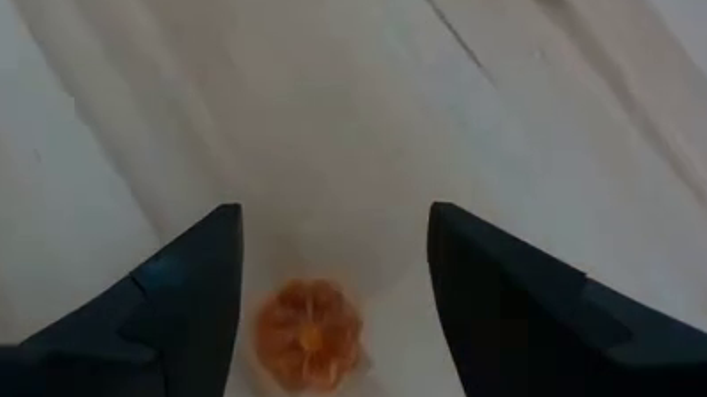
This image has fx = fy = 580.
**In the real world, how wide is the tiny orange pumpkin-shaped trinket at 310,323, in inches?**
0.9 in

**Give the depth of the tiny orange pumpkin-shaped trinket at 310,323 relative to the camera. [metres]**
0.126 m

